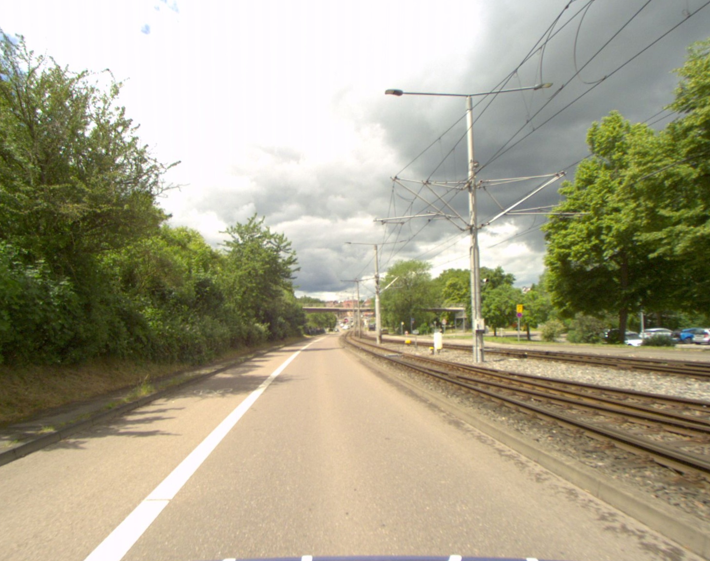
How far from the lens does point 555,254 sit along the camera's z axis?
1181 inches

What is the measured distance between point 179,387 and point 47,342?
3668mm

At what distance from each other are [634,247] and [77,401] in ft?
88.2

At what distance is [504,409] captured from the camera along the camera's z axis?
8445mm

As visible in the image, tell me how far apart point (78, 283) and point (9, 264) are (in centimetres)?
150

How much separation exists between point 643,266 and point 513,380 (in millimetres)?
22176

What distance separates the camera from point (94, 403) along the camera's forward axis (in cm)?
933

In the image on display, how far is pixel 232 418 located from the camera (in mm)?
8209

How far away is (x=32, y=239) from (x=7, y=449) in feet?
23.1

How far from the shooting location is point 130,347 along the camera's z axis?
1388cm

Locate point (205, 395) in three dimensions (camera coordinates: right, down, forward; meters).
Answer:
(-4.21, 3.17, 11.50)

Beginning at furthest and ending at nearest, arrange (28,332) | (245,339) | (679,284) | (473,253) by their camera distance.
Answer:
(245,339) → (679,284) → (473,253) → (28,332)

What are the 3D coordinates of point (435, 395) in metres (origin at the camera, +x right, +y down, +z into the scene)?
(1.79, 2.71, 10.21)

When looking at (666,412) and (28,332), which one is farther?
(28,332)

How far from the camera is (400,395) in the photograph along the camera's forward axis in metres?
10.9

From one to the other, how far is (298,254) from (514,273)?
167 ft

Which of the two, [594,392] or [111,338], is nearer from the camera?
[594,392]

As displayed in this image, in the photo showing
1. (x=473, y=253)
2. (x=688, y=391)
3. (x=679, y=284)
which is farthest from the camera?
(x=679, y=284)

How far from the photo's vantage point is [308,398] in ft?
35.0

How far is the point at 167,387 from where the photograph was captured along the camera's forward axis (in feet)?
38.7

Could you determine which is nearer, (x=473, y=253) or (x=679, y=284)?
(x=473, y=253)

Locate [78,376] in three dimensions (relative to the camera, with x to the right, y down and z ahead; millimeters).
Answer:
(-7454, 2553, 10756)

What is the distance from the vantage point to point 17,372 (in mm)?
8897
